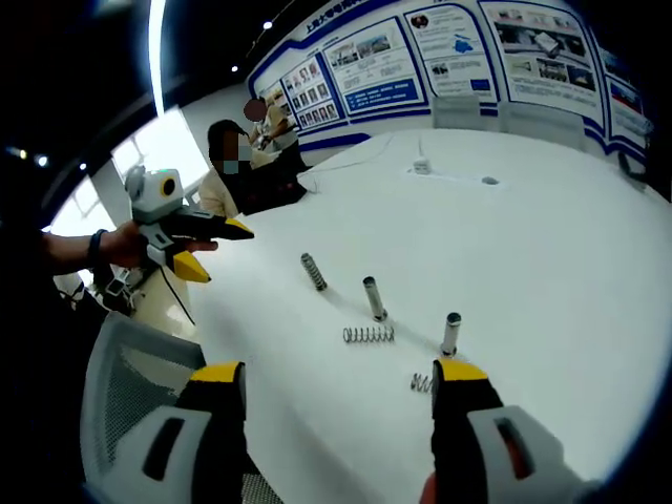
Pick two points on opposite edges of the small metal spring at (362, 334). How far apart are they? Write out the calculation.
Real size ≈ 5.4 cm
Edge pixels: (343, 335), (394, 333)
Size in the image = sqrt((394 - 343)^2 + (335 - 333)^2) = 51 px
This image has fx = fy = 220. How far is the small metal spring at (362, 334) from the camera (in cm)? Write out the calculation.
Depth = focal length * real size / size in the image = 220 * 5.4 / 51 = 23.3 cm
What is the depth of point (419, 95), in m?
1.662
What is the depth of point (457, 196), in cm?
36.6
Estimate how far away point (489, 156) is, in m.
0.473
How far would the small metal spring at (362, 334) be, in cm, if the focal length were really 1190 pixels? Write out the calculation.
Depth = focal length * real size / size in the image = 1190 * 5.4 / 51 = 126.0 cm
